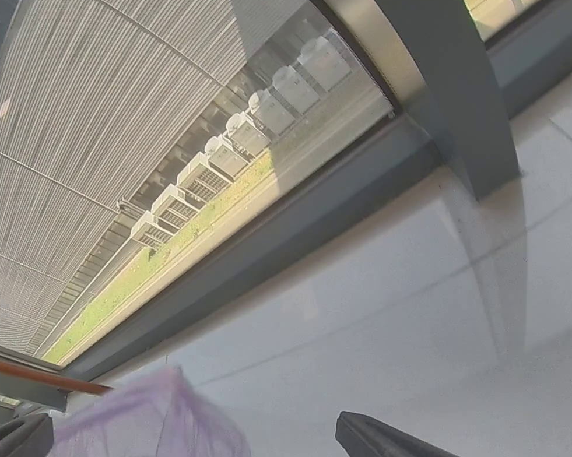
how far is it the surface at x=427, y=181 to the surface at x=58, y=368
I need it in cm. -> Around 132.5 cm.
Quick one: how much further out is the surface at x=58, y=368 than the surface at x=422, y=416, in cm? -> 60.8 cm, approximately.
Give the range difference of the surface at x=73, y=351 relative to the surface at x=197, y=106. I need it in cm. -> Roughly 42.4 cm farther from the camera.
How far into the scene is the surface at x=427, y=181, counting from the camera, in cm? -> It's 41.7 cm away.
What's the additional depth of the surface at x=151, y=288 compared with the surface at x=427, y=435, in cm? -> The surface at x=151, y=288 is farther by 38.2 cm.
